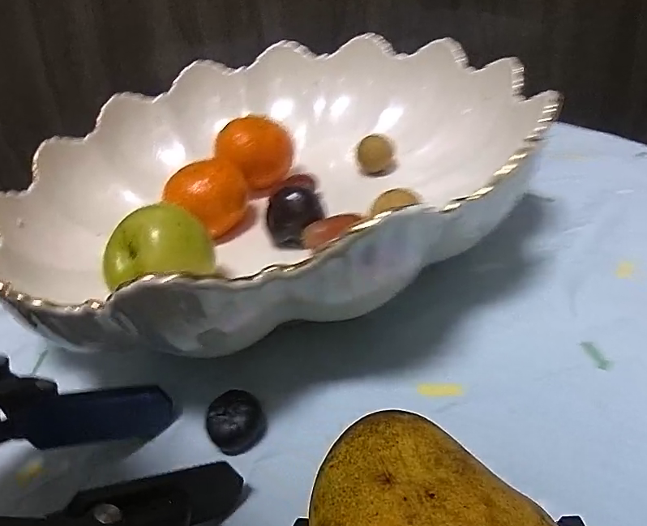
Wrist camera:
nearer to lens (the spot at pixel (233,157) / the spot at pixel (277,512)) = spot at pixel (277,512)
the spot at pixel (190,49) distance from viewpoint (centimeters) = 50.1
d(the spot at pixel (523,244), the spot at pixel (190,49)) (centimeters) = 43.6
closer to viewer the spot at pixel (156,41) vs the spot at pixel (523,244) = spot at pixel (523,244)
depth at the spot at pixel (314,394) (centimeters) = 17.0
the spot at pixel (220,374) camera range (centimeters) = 18.8
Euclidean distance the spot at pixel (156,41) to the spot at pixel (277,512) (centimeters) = 51.3
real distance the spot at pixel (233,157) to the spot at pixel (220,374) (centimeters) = 12.9
